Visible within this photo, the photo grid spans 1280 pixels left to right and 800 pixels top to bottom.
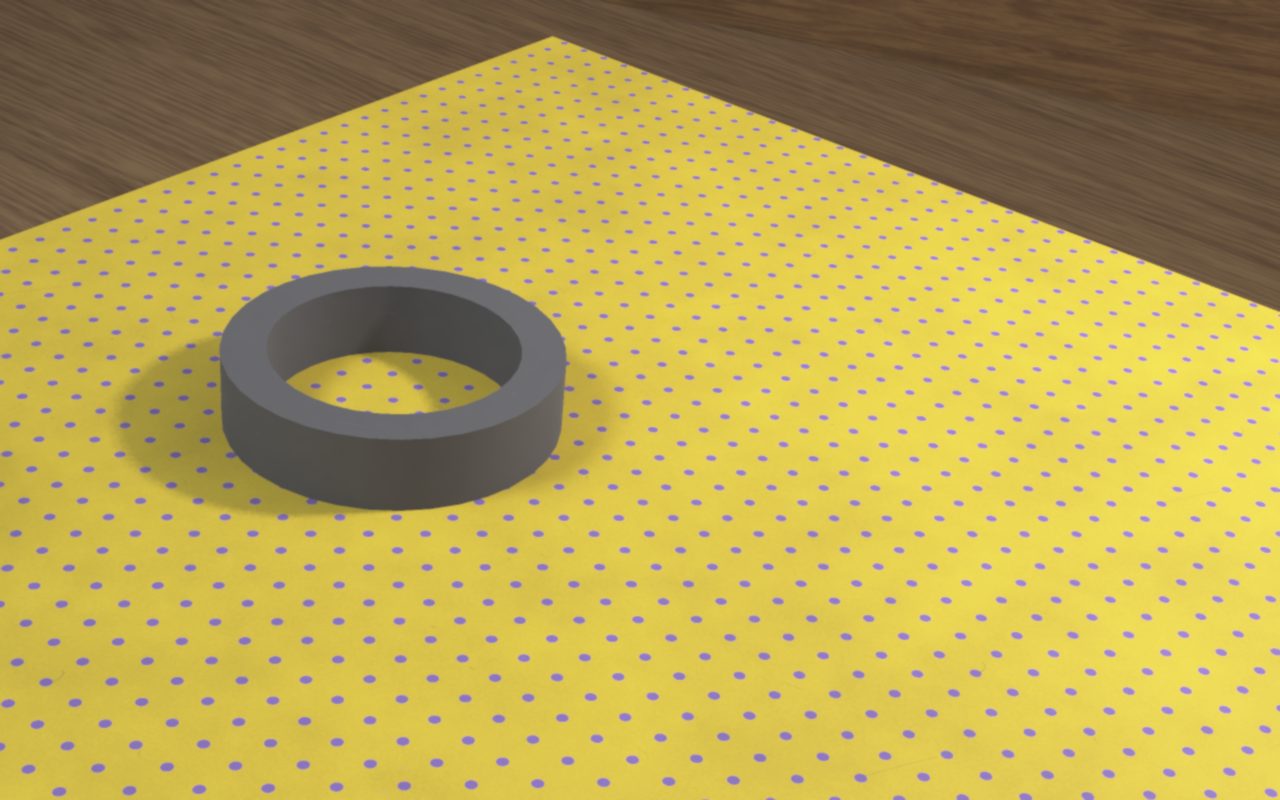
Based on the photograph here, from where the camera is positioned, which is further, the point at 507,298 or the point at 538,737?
the point at 507,298

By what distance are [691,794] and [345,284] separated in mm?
226

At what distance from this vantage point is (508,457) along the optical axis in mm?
585

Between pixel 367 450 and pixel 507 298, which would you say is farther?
pixel 507 298

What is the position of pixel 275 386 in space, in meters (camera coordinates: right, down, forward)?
(-0.104, -0.004, 0.582)

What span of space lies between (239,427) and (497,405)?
0.246 feet

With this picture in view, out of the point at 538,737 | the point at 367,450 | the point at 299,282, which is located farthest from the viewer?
the point at 299,282

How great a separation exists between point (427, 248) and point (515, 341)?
106 millimetres

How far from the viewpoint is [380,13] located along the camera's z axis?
3092mm

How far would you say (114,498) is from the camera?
570mm

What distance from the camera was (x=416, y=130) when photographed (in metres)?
0.800

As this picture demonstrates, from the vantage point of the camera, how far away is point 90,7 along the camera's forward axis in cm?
301.3

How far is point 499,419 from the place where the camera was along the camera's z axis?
1.894 ft

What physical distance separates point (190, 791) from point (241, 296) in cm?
23.9

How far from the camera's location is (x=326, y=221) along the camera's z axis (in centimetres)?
72.6

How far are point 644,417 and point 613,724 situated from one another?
146 millimetres

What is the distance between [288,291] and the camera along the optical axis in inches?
24.82

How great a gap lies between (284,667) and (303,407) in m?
0.089

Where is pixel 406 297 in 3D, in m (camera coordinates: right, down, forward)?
(-0.074, -0.032, 0.641)

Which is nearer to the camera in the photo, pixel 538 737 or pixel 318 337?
pixel 538 737

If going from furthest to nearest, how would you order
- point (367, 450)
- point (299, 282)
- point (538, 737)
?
point (299, 282)
point (367, 450)
point (538, 737)

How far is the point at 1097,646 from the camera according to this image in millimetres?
550

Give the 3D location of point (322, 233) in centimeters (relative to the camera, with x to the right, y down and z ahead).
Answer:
(-11.2, -5.9, 71.8)
